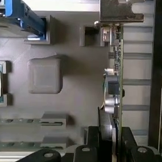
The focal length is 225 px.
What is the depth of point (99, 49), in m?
0.327
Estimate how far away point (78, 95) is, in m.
0.330
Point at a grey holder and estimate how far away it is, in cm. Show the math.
Position in the image: (44, 75)
Edge pixels: (45, 58), (45, 93)
Apparent span = 93 - 58 = 35 px
Physical span ~ 2.9 cm
Distance from the camera = focal length * physical span / apparent span = 225 * 2.9 / 35 = 18.6 cm
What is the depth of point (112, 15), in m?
0.126
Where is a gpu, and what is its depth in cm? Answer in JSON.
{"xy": [113, 86], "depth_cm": 15.0}
